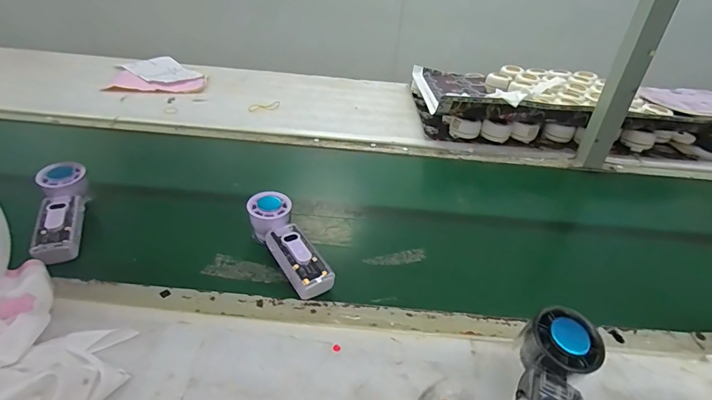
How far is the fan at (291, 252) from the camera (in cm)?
51.8
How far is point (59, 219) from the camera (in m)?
0.50
